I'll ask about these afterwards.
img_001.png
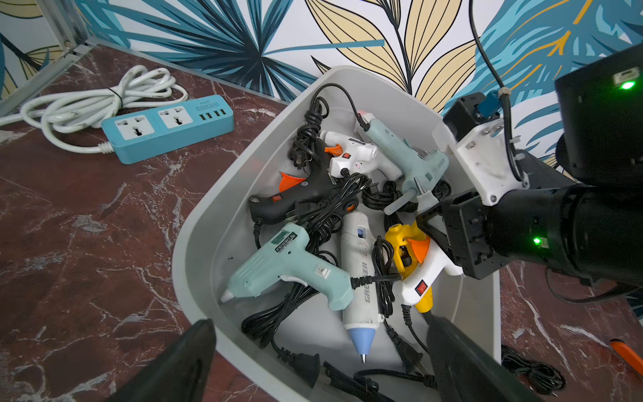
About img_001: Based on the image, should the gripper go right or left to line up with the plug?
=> Left
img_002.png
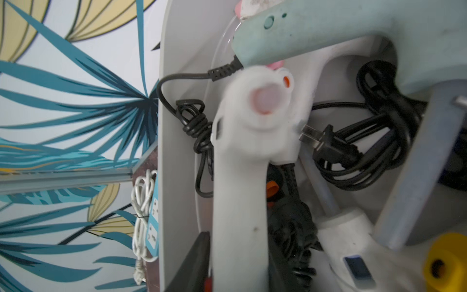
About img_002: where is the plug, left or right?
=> Right
